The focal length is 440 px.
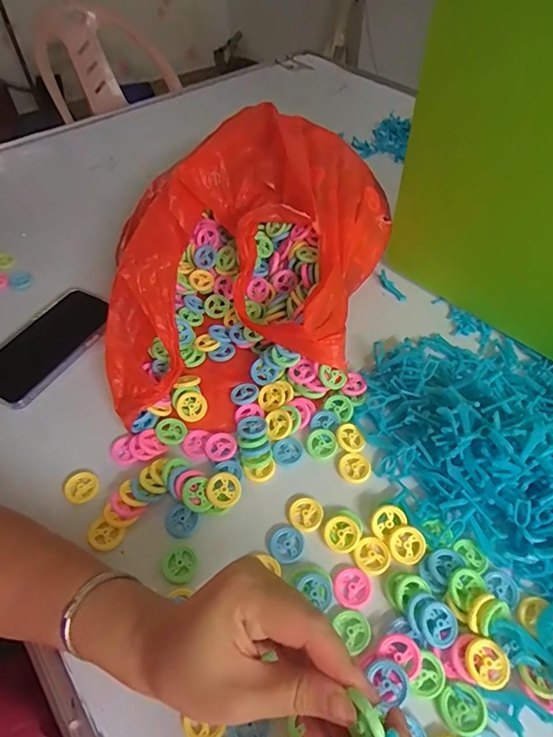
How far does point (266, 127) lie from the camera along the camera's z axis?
546mm

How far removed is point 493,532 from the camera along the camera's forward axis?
35.7cm

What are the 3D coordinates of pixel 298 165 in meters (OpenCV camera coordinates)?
(0.026, -0.229, 0.505)

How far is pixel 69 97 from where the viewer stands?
177.5cm

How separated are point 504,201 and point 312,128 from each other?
0.247 metres

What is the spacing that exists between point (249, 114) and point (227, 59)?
2211mm

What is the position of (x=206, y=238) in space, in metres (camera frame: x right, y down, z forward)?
(-0.085, -0.158, 0.545)

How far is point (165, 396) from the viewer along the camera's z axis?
0.438 meters

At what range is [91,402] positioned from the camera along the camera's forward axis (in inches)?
19.45

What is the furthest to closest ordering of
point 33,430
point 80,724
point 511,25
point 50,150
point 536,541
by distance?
point 50,150 → point 33,430 → point 511,25 → point 536,541 → point 80,724

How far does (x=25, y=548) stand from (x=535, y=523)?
1.268 feet

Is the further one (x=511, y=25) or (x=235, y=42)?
(x=235, y=42)

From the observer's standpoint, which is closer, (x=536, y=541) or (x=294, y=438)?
(x=536, y=541)

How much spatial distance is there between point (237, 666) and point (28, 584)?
6.63 inches

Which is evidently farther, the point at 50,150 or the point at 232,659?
the point at 50,150

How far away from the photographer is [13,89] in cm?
215.4

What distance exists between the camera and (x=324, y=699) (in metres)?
0.198

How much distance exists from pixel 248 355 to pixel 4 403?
257 millimetres

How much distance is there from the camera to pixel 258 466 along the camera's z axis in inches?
15.78

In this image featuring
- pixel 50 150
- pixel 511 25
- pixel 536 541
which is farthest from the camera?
pixel 50 150

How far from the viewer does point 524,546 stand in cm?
34.5

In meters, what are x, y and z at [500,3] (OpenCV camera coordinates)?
(0.188, -0.306, 0.377)

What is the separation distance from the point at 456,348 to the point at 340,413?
0.159m
